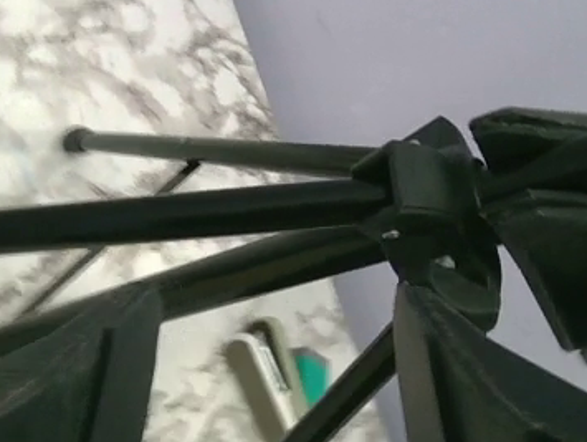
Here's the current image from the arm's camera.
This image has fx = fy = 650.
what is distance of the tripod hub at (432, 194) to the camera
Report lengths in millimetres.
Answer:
167 millimetres, roughly.
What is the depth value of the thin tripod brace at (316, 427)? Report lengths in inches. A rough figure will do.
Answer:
Maybe 9 inches.
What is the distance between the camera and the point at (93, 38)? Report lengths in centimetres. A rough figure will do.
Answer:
It's roughly 50 centimetres from the lens.
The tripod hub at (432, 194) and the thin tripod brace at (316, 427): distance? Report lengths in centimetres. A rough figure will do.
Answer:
Just about 11 centimetres.
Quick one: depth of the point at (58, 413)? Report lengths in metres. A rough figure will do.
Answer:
That's 0.09 metres.
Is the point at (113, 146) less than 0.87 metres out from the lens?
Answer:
yes
